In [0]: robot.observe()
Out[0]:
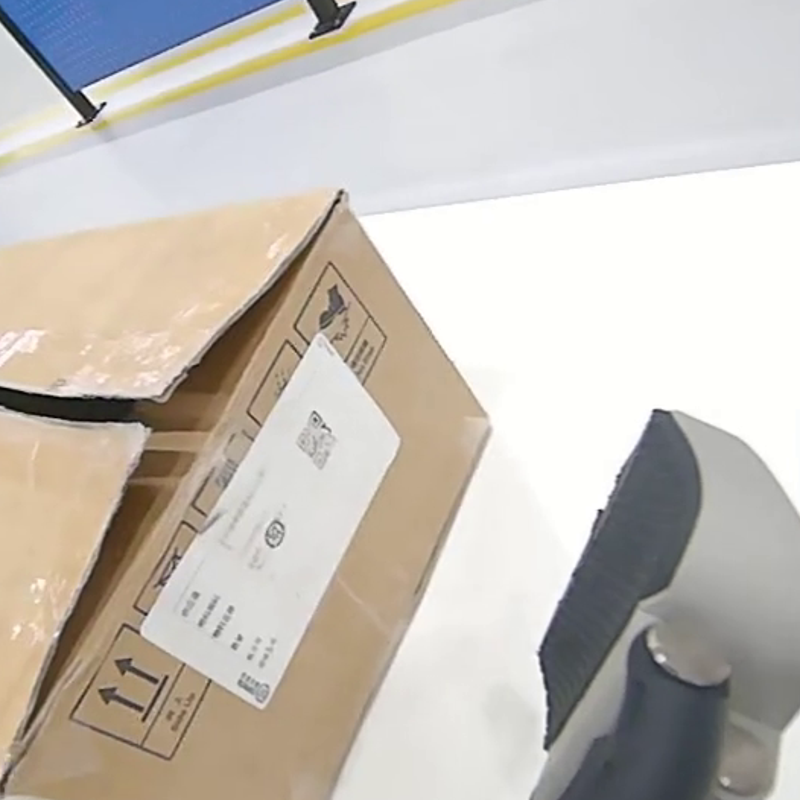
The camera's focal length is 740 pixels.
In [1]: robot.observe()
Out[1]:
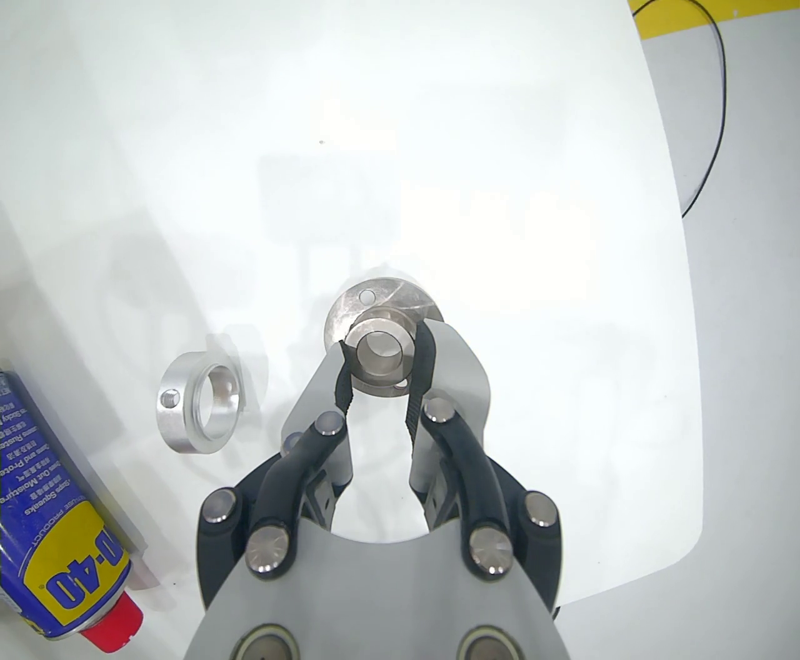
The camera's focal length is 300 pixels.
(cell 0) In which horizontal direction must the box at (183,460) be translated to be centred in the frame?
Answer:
Right.
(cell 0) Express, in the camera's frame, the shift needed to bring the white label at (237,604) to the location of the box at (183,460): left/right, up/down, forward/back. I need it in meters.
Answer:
Left 0.018 m, up 0.053 m, back 0.014 m.
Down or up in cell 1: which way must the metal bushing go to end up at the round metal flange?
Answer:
Up.
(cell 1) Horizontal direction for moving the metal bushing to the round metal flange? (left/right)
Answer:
Right.
